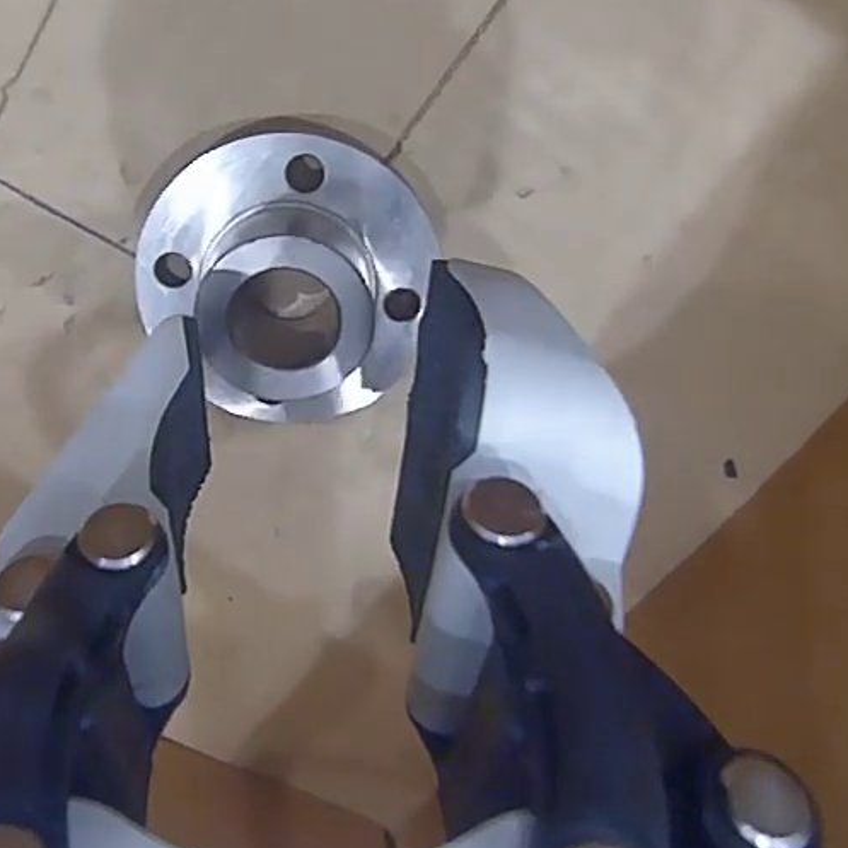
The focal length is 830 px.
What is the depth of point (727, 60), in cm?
14.0
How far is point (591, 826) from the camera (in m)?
0.06
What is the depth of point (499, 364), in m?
0.10
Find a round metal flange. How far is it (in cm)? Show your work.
Location: (301, 251)
Edge pixels: (250, 415), (312, 130)
Size in the image = √((312 − 250)² + (415 − 130)²) = 292 px
Physical size ≈ 5.3 cm
Depth = focal length × physical size / size in the image = 830 × 5.3 / 292 = 15.1 cm
